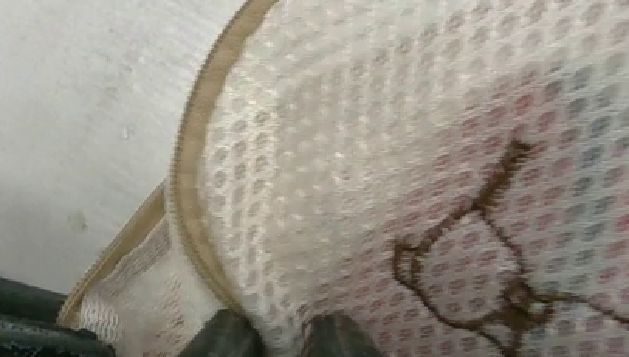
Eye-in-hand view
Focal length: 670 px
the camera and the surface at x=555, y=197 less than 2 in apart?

nope

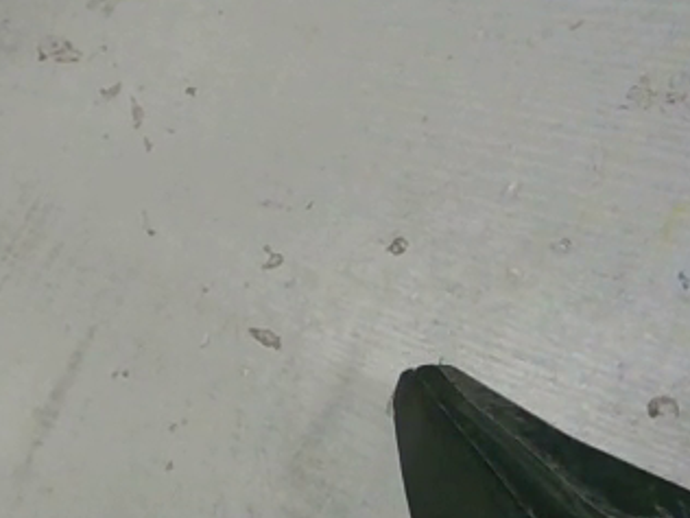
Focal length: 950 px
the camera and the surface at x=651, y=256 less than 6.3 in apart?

nope

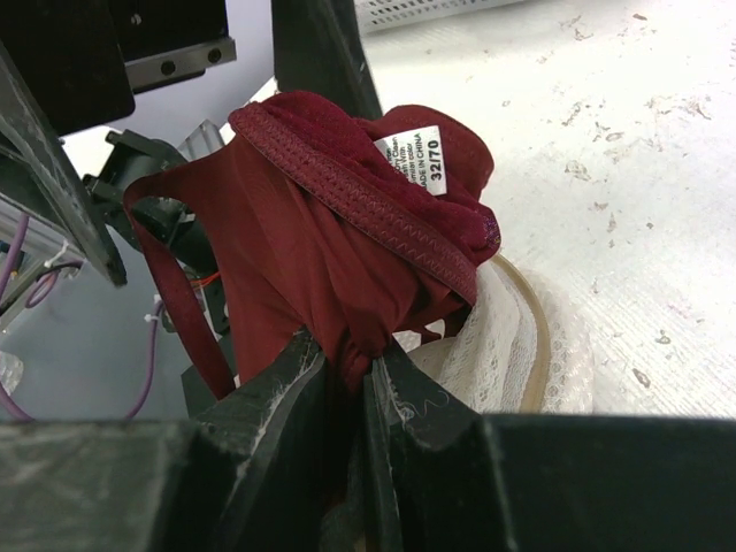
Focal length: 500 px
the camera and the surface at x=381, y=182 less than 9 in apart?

yep

